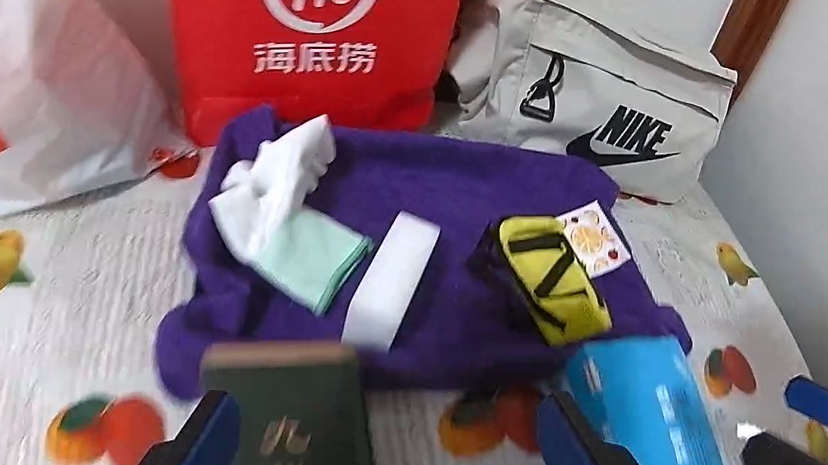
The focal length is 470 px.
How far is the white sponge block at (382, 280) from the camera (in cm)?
27.0
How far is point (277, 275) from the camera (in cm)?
29.0
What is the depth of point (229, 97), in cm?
35.2
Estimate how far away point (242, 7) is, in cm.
29.0
